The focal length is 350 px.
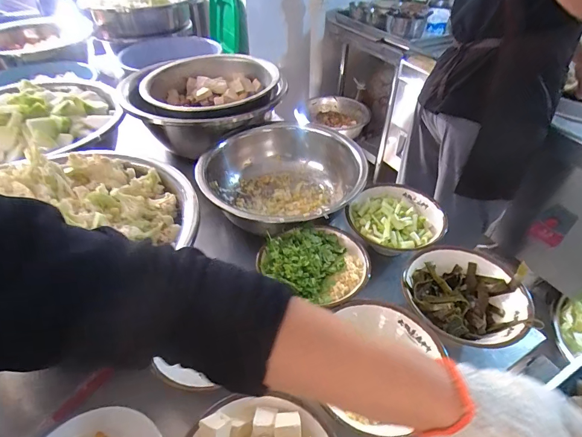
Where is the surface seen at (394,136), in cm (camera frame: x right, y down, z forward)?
(56.6, -45.2, 193.4)

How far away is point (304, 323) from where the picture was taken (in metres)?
0.246

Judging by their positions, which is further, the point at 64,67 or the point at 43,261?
the point at 64,67

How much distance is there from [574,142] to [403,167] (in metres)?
0.537

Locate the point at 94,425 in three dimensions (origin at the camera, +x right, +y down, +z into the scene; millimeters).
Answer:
(-242, 256, 436)

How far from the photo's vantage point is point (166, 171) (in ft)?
2.134

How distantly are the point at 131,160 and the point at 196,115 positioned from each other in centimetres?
20.5

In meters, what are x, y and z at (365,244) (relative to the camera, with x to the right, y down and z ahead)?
(0.154, 0.054, 0.726)

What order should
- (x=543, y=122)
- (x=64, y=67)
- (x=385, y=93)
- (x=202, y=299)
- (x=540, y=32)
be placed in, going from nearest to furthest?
(x=202, y=299), (x=540, y=32), (x=543, y=122), (x=64, y=67), (x=385, y=93)

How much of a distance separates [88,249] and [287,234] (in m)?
0.438

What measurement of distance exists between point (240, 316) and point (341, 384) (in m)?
0.086

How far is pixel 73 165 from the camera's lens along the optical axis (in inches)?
22.96

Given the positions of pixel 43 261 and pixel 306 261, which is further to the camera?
pixel 306 261

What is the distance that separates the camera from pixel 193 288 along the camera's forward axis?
254mm

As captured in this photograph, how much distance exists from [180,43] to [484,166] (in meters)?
1.103

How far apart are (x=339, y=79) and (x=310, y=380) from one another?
7.040 feet

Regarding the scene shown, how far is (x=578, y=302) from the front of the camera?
1294 mm

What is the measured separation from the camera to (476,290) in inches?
22.59

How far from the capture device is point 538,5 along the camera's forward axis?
734mm

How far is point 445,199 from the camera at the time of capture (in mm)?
1125

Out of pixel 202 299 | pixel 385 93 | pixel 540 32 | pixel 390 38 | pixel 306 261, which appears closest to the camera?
pixel 202 299

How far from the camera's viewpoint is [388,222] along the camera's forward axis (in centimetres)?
64.2

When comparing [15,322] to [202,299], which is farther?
[202,299]
